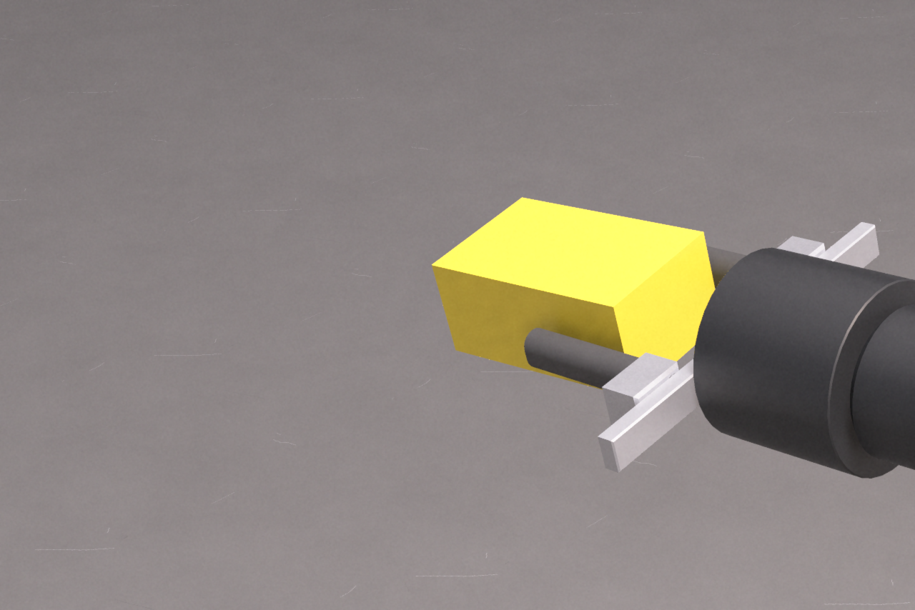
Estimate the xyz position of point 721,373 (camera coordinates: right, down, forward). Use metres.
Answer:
(0.076, 0.020, 0.557)

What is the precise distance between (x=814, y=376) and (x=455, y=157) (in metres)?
0.879

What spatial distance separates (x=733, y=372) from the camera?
21.79 inches

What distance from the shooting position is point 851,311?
20.99 inches

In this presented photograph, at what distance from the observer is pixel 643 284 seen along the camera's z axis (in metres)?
0.596

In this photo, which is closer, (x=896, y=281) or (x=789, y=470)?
(x=896, y=281)

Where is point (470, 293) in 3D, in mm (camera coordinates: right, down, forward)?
(4, -4, 633)

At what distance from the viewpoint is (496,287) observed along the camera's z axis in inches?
24.48

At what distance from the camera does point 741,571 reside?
0.951 meters

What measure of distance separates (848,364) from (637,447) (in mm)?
65

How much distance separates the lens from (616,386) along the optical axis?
566 mm

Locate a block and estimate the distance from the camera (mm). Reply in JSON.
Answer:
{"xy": [575, 283], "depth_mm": 605}

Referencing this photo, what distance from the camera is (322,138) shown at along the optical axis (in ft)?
4.716

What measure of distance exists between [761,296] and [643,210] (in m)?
0.758

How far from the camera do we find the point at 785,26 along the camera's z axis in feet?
5.237

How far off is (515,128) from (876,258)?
321mm

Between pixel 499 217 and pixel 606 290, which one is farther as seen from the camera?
pixel 499 217

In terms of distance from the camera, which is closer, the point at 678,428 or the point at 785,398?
the point at 785,398
